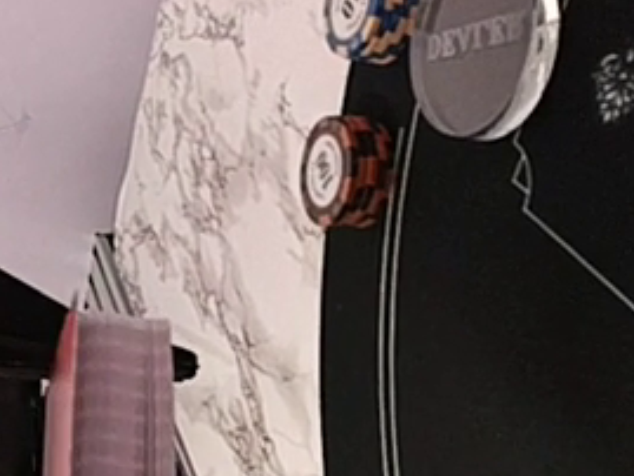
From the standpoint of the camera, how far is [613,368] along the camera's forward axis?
18.9 centimetres

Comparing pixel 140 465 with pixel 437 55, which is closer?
pixel 140 465

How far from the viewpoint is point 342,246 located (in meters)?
0.31

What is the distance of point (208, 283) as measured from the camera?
452mm

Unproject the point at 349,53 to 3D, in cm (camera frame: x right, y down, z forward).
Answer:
(1.2, -6.5, 28.2)

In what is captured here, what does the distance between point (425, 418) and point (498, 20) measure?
0.410 feet

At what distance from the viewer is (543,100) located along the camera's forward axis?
8.56 inches

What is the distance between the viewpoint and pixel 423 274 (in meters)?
0.26

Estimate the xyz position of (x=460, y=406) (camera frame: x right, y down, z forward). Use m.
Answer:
(0.044, 0.051, 0.241)

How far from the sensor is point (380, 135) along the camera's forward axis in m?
0.28

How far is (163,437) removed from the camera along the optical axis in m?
0.12

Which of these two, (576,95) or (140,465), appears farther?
(576,95)

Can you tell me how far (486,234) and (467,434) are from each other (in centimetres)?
5.9

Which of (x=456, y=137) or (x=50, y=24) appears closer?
(x=456, y=137)

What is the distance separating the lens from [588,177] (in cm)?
20.1

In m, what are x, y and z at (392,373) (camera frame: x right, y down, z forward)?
(0.026, 0.046, 0.275)

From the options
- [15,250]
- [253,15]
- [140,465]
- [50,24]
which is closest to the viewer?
[140,465]

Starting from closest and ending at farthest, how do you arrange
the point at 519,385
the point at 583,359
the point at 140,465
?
the point at 140,465, the point at 583,359, the point at 519,385

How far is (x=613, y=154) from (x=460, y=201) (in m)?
0.06

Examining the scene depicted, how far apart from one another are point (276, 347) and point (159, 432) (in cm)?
24.2

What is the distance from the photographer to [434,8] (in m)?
0.25

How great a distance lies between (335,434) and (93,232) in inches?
19.00

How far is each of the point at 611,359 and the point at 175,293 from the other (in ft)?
1.15
